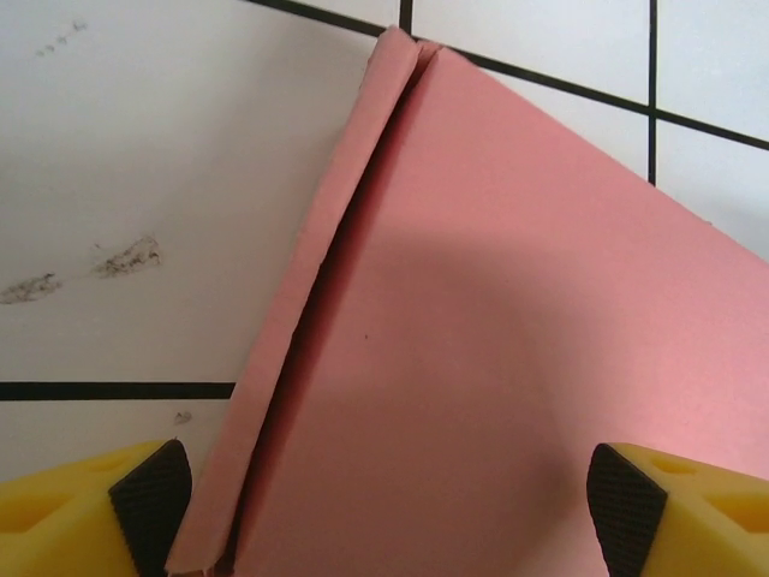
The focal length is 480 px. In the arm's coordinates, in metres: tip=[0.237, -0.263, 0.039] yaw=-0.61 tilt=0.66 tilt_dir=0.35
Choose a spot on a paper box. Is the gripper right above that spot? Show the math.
Paper box: pixel (505, 338)
Going straight down, the gripper lands at: (389, 464)
Gap right in the image ≈ 0.021 m
Gap up in the image ≈ 0.024 m
Image right, in the arm's axes = (cos(yaw), sin(yaw)) = (cos(-0.61), sin(-0.61)) = (0.820, -0.573)
Image up, in the arm's axes = (-sin(yaw), cos(yaw)) = (0.573, 0.820)
Move = gap right * image right + gap up * image up = 0.021 * (0.820, -0.573) + 0.024 * (0.573, 0.820) = (0.031, 0.008) m
New position = tip + move = (0.237, -0.263) + (0.031, 0.008) = (0.268, -0.255) m
Length of the move = sqrt(0.031^2 + 0.008^2) = 0.032 m
Lined up (within 0.02 m)? 0.032 >= 0.02, so no
